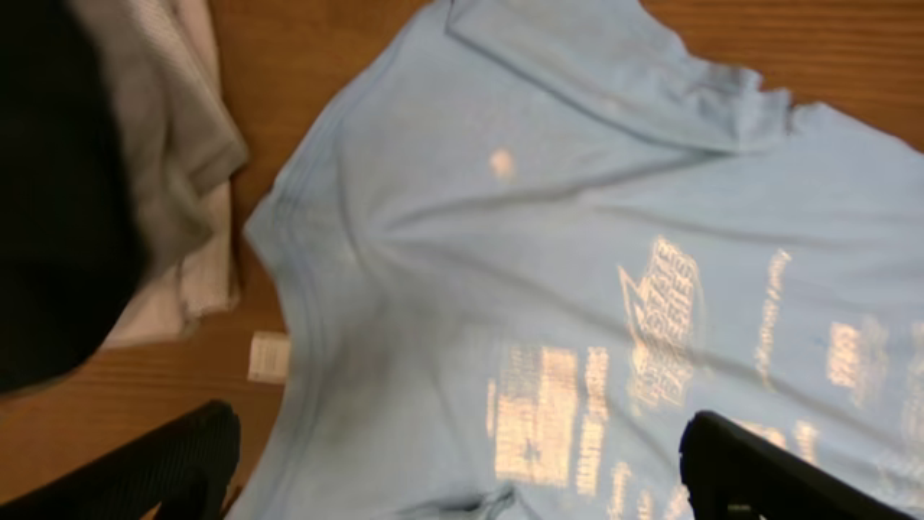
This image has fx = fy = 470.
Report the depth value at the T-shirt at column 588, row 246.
Approximately 30.6cm
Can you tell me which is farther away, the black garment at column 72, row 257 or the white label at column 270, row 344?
The white label
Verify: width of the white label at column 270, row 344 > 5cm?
No
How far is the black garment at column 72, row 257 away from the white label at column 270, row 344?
Approximately 11.8cm
